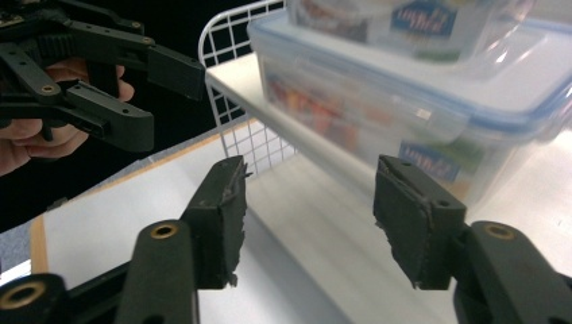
Q1. The spot at (42, 56) further away than the spot at (494, 174)?
A1. Yes.

Q2. From the camera, how far is the large container at pixel (406, 101)?
A2. The large container at pixel (406, 101) has a depth from the camera of 134 millimetres.

Q3. Is the spot at (66, 42) farther from the camera than the spot at (439, 107), or is it the other way around?
A3. Comparing the spot at (66, 42) with the spot at (439, 107), the object at greater depth is the spot at (66, 42).

Q4. In this picture, how far from the camera is the spot at (367, 292)?
A4. Along the camera's viewing axis, the spot at (367, 292) is 318 millimetres out.

Q5. I'd like the distance from the camera to the spot at (448, 184).
A5. The spot at (448, 184) sits 137 millimetres from the camera.

Q6. What's the depth to the spot at (22, 54)?
A6. The photo places the spot at (22, 54) at a depth of 149 millimetres.

Q7. Using depth, how far is the spot at (42, 56) from the spot at (66, 42)?
A7. From the spot at (42, 56) to the spot at (66, 42) it is 17 millimetres.

